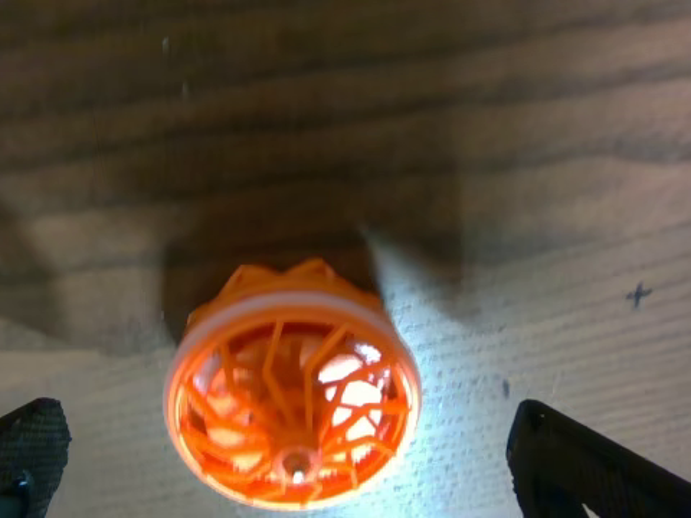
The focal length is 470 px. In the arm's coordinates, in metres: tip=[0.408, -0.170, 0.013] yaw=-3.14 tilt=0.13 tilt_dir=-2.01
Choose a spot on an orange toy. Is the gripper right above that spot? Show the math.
Orange toy: at (294, 386)
Where the gripper would land: (275, 425)
Error right in the picture ~ 0.004 m
Error up in the picture ~ 0.012 m
Picture right, in the arm's axes = (cos(yaw), sin(yaw)) = (cos(-3.14), sin(-3.14)) = (-1.000, -0.002)
Picture up, in the arm's axes = (-sin(yaw), cos(yaw)) = (0.002, -1.000)
Move = error right * picture right + error up * picture up = 0.004 * (-1.000, -0.002) + 0.012 * (0.002, -1.000) = (-0.004, -0.012) m
New position = tip + move = (0.408, -0.170) + (-0.004, -0.012) = (0.404, -0.182) m
Length of the move = sqrt((-0.004)**2 + (-0.012)**2) = 0.013 m
Lined up (within 0.02 m)? 0.013 < 0.02, so yes
